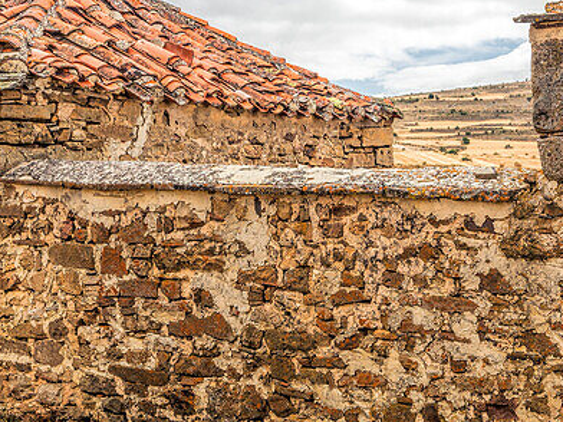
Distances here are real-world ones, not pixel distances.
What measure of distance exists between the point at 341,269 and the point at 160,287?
127cm

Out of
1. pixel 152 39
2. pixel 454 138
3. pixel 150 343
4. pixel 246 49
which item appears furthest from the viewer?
pixel 454 138

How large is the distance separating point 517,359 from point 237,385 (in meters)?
1.78

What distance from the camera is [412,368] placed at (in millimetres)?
5117

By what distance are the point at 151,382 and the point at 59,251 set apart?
3.54 ft

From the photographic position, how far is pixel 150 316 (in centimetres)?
587

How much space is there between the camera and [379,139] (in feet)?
32.6

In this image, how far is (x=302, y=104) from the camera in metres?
8.74

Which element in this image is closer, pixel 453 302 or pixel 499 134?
pixel 453 302

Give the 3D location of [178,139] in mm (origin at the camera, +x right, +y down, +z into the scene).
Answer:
(-854, -607, 7507)

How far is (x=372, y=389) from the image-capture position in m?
5.26

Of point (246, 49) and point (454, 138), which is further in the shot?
point (454, 138)

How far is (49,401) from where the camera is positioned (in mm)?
6197

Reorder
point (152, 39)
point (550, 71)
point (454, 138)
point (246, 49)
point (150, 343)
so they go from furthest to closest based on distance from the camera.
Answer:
point (454, 138), point (246, 49), point (152, 39), point (150, 343), point (550, 71)

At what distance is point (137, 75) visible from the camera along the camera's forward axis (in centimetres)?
714

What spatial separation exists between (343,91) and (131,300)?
5100 mm

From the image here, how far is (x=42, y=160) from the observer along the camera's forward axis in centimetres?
625

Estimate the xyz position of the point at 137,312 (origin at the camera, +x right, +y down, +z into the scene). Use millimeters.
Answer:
(-929, 651, 5903)

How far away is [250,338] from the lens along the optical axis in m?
5.57

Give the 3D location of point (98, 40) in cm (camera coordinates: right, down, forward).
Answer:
(-156, -147, 764)

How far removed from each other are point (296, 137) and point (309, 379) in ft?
12.8

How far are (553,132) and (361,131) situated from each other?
5.19 m
